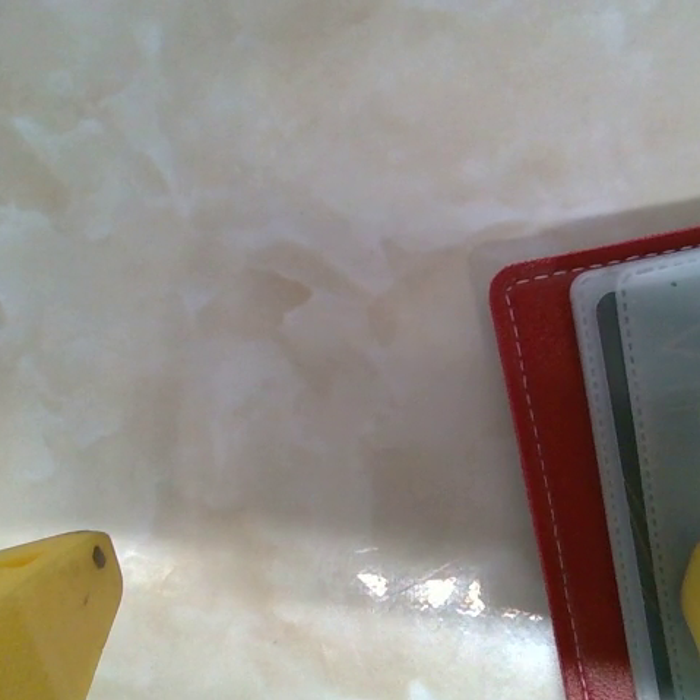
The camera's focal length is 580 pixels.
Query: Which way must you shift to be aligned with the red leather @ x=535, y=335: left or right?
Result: right
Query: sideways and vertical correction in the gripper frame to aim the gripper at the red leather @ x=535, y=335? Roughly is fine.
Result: 2 centimetres to the right, 3 centimetres up
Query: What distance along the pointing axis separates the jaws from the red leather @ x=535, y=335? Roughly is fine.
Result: 2 centimetres
